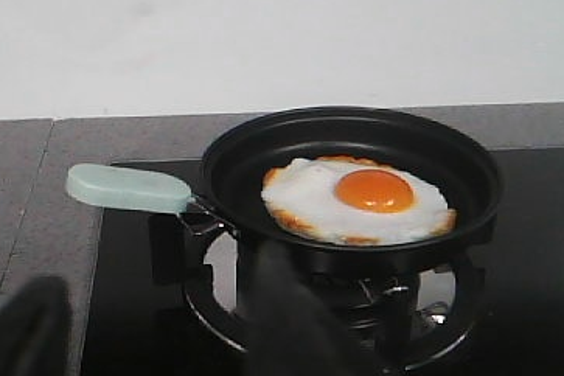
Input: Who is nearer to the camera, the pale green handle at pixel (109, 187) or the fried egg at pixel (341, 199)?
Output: pale green handle
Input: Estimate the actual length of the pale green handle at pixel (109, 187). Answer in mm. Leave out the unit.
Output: 63
